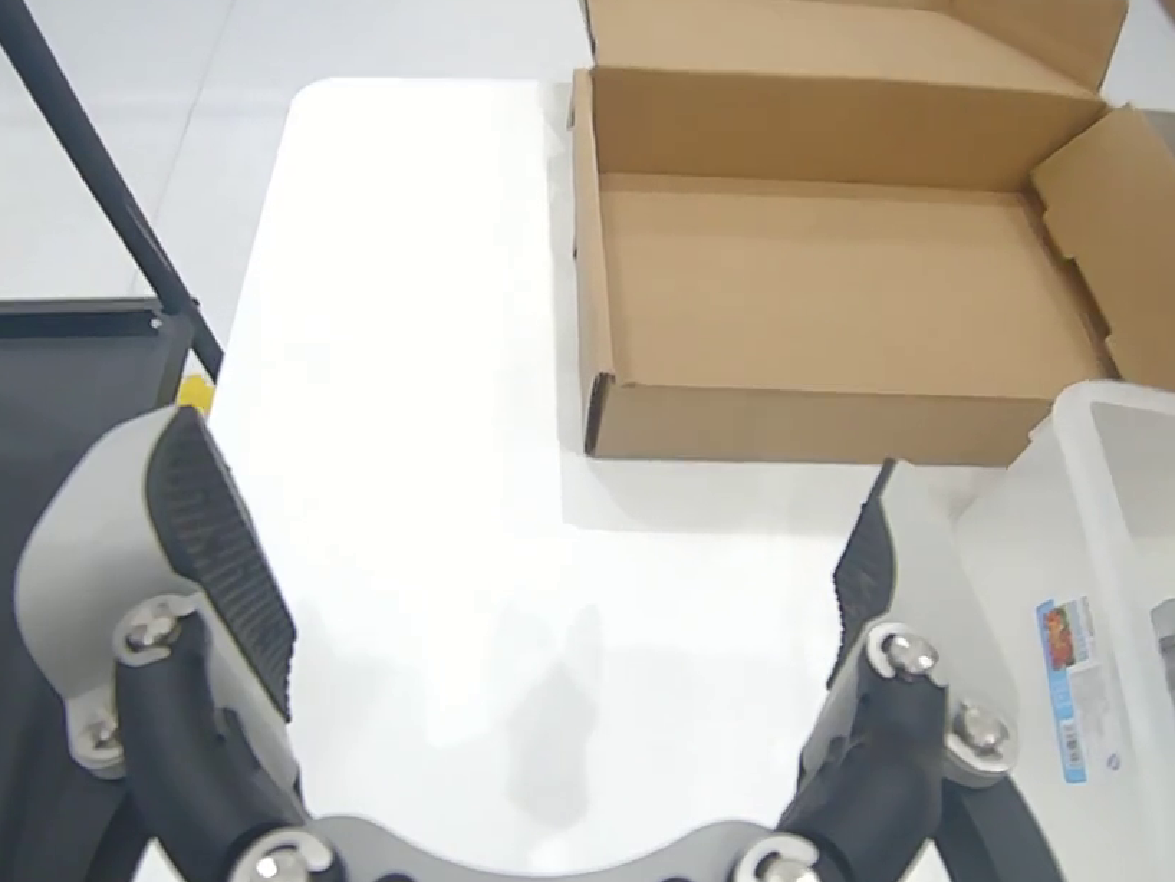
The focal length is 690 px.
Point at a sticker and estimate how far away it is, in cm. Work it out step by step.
Position in the image: (1092, 743)
Opposite edges: (1068, 601), (1096, 773)
Size in the image = √((1096 − 1068)² + (773 − 601)²) = 174 px
Real size ≈ 5.6 cm
Depth = focal length × real size / size in the image = 690 × 5.6 / 174 = 22.2 cm
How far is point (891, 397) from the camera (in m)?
0.277
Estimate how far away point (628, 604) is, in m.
0.295
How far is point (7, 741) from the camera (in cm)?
40.8
